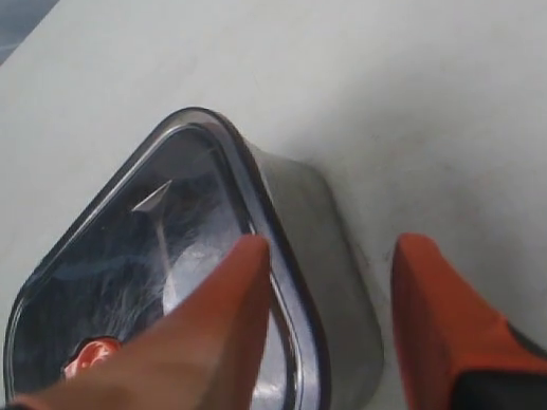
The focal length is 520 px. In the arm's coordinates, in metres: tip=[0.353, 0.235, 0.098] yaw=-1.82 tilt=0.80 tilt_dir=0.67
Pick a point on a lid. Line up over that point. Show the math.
Lid: at (113, 257)
Going straight down, the gripper lands at: (514, 239)
Offset right in the image ≈ -0.137 m
Offset up in the image ≈ -0.011 m
Image right, in the arm's axes = (cos(yaw), sin(yaw)) = (cos(-1.82), sin(-1.82)) = (-0.247, -0.969)
Image up, in the arm's axes = (-sin(yaw), cos(yaw)) = (0.969, -0.247)
Move = offset right × image right + offset up × image up = -0.137 × (-0.247, -0.969) + (-0.011) × (0.969, -0.247) = (0.023, 0.135) m
Goal = tip + move = (0.353, 0.235) + (0.023, 0.135) = (0.376, 0.370) m
Distance to move = √(0.023² + 0.135²) = 0.137 m
Lined up already (within 0.02 m)? 0.137 ≥ 0.02, so no
